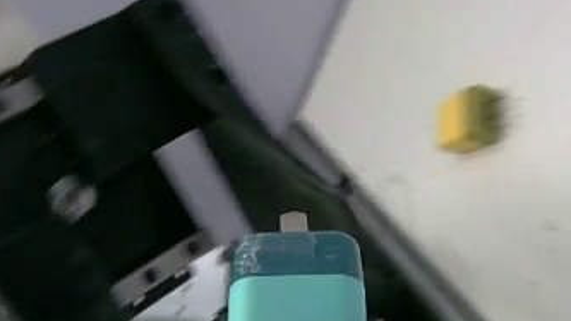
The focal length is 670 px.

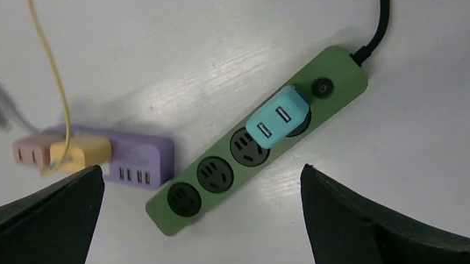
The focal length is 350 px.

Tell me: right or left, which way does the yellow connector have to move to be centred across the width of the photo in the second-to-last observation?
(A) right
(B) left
B
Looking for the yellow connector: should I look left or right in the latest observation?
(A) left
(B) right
A
